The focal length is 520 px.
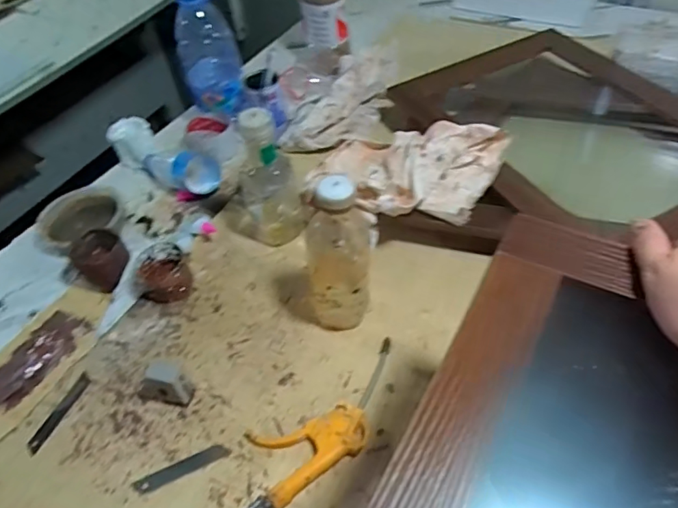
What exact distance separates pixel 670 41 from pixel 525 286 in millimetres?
729

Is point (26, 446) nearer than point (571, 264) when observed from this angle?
No

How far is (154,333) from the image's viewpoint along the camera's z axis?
2.188 feet

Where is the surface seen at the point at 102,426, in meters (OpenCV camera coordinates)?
(-0.268, 0.195, 0.591)

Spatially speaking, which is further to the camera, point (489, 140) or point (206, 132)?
point (206, 132)

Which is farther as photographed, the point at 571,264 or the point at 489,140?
the point at 489,140

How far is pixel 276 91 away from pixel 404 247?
346 mm

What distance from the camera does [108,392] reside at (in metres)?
0.618

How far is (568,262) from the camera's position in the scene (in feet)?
1.197

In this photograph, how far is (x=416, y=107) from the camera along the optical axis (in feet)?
2.784

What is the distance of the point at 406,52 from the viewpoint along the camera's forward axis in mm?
1113

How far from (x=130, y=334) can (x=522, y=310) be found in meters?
0.514

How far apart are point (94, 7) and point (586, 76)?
1206 mm

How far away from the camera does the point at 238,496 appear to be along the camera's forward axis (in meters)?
0.528

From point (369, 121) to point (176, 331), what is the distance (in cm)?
48.4

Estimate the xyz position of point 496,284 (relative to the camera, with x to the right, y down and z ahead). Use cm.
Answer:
(10.7, 2.0, 35.4)

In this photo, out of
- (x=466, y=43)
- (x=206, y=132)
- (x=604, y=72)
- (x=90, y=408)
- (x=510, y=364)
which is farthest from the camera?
(x=466, y=43)

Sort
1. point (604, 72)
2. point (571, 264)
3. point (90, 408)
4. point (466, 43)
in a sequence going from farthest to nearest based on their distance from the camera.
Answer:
point (466, 43) > point (604, 72) > point (90, 408) > point (571, 264)

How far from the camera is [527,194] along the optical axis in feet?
2.197

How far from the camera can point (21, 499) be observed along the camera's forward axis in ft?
1.752

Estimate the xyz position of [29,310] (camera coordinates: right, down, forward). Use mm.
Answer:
(-437, 80, 735)

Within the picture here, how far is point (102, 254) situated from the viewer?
0.718 m

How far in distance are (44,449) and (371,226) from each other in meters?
0.456
